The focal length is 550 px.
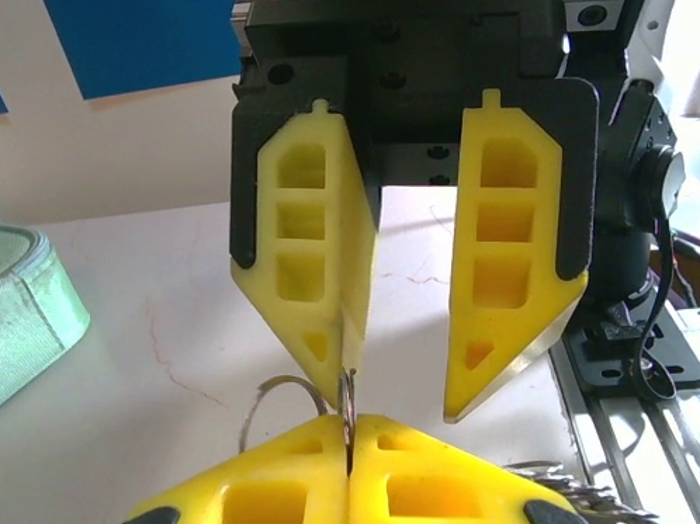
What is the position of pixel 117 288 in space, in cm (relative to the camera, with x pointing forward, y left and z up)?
(52.9, 22.4, -2.6)

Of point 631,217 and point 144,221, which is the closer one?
point 631,217

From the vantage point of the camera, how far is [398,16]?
0.388ft

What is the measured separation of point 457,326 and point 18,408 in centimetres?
41.3

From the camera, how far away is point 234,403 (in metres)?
0.378

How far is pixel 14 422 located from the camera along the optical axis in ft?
1.305

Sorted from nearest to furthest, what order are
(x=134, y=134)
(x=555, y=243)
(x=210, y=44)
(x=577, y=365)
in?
(x=555, y=243), (x=577, y=365), (x=210, y=44), (x=134, y=134)

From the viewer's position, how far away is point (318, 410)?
13.74 inches

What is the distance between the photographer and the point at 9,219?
31.71 inches

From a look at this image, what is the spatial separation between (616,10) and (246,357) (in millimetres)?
349

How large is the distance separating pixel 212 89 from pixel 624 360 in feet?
1.785

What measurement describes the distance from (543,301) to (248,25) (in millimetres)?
89

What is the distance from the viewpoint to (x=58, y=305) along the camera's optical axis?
1.463ft

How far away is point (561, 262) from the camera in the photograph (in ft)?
0.344

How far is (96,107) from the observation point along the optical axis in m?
0.697

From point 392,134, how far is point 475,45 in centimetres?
4.2

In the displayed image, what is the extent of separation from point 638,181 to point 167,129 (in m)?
0.576

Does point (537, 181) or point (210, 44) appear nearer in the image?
point (537, 181)

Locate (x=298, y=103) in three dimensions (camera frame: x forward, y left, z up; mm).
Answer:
(120, 11, 35)

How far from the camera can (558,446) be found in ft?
1.014

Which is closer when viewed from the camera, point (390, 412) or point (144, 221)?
point (390, 412)

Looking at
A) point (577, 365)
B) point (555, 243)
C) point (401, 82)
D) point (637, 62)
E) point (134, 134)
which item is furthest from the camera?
point (134, 134)

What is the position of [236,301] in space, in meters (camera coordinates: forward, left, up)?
(0.478, 0.098, -0.034)
